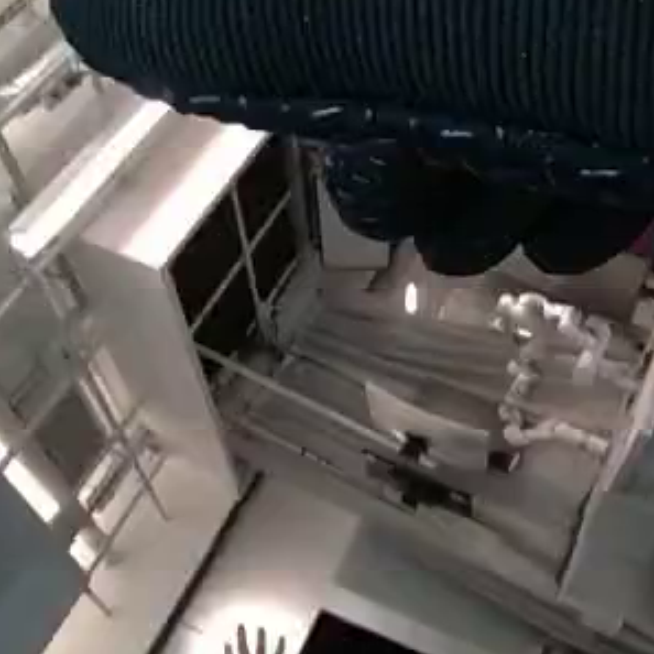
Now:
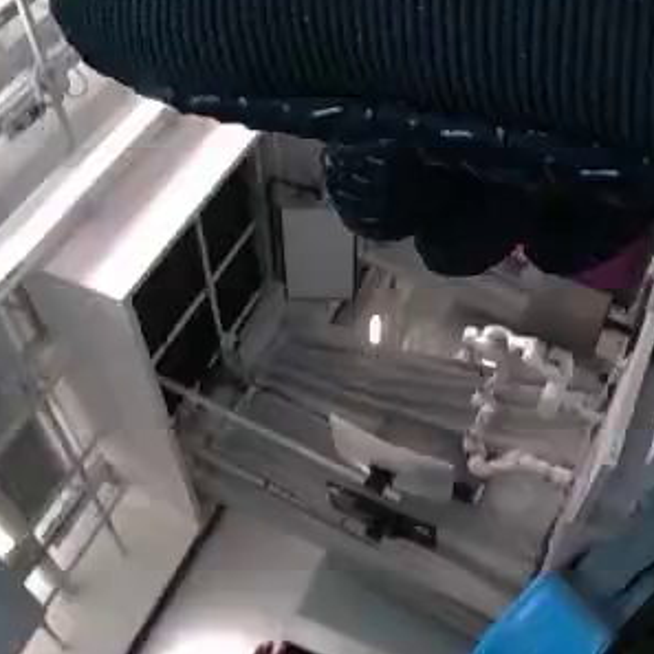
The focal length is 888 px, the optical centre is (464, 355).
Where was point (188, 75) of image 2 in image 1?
on the gripper
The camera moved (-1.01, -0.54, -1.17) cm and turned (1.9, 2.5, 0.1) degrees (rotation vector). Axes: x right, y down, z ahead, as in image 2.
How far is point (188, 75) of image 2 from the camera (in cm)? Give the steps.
In image 1: it moves with the camera, so can't triangulate
Estimated depth ≈ 10.8 cm
